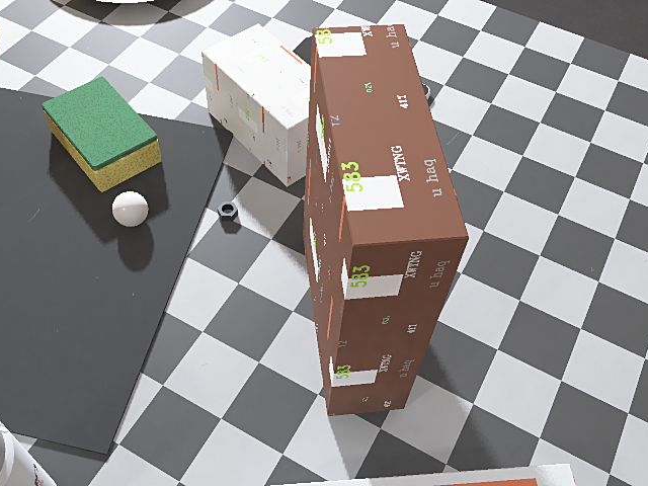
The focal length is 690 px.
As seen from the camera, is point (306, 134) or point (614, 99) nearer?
point (306, 134)

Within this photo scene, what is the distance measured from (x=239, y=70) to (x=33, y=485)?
38.0 cm

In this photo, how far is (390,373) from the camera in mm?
470

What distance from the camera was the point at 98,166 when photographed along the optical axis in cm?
60.3

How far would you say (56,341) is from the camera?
54.2 cm

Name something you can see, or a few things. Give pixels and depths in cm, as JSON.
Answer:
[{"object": "ball", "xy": [130, 209], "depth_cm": 58.7}, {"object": "nut", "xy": [228, 207], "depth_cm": 62.6}, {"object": "box", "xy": [261, 98], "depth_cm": 60.5}]

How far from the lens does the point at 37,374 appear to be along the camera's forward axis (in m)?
0.526

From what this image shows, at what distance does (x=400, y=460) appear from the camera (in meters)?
0.506

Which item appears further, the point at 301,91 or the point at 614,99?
the point at 614,99

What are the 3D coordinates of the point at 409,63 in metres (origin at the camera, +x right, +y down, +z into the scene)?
(0.051, -0.108, 0.419)

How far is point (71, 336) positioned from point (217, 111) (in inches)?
10.34

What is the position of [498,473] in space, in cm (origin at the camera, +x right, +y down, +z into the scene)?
(11.0, 14.5, 44.1)

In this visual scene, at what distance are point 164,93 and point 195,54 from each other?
6.8 cm

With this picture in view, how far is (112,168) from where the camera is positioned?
61.6 cm

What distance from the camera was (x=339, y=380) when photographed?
469 mm

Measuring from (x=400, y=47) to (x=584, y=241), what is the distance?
0.301 meters

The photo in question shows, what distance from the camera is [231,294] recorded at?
57.9cm
